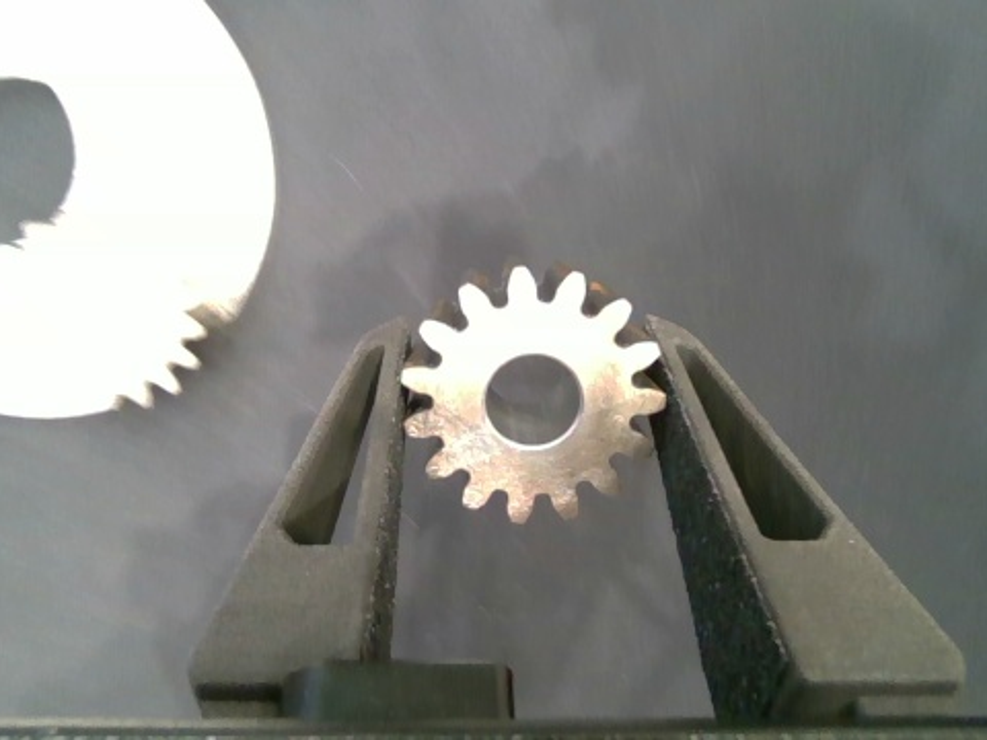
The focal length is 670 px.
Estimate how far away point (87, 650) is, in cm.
21.0
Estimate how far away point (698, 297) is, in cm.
19.3
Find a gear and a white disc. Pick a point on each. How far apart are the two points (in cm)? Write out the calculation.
Gear: pixel (531, 327), depth ≈ 10.1 cm
White disc: pixel (38, 329), depth ≈ 18.9 cm
Gap across the image ≈ 13.1 cm
Depth gap = 18.9 - 10.1 = 8.8 cm
Distance = sqrt(gap across the image^2 + depth gap^2) = sqrt(13.1^2 + 8.8^2) = 15.8 cm
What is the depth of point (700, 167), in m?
0.187
